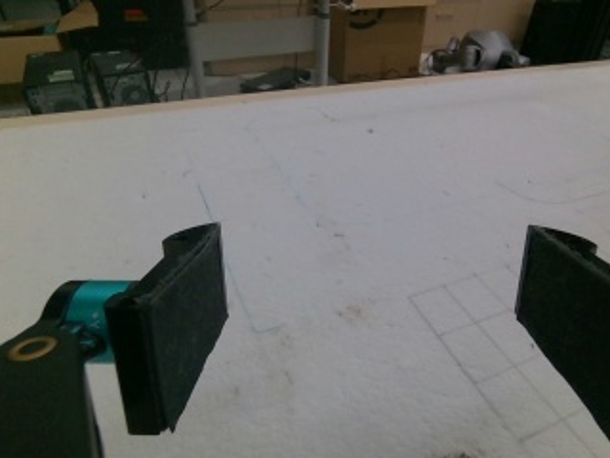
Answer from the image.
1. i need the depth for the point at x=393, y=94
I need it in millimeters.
I'd estimate 413 millimeters.
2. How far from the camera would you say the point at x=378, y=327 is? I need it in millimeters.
Somewhere near 174 millimeters.
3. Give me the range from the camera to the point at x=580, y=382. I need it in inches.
2.9 inches, roughly.
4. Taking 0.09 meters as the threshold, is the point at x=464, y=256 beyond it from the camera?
yes
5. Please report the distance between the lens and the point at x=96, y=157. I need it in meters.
About 0.294 meters from the camera.
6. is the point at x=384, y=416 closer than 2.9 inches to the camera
no
